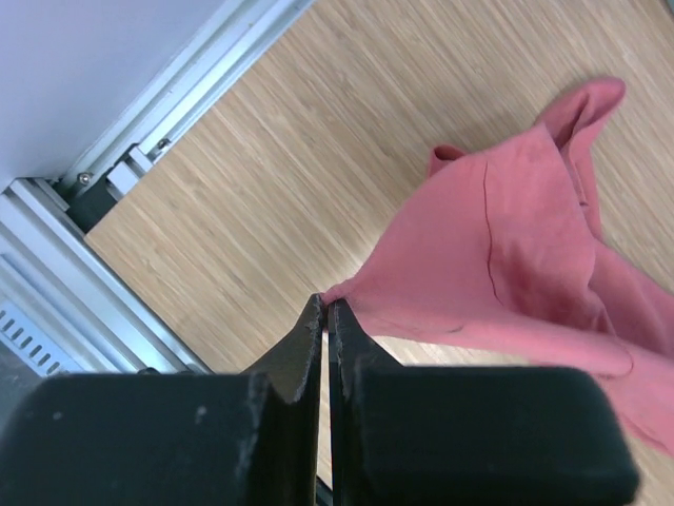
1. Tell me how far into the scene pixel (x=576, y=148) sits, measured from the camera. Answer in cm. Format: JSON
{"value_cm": 29.2}
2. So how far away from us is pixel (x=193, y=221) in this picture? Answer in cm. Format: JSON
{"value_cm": 34.5}
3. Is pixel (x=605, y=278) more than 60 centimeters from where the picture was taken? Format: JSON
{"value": false}
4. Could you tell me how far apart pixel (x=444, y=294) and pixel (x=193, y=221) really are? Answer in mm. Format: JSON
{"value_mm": 211}
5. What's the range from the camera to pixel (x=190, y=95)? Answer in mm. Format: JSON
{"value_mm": 339}
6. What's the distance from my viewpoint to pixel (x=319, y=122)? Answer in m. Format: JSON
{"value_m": 0.320}
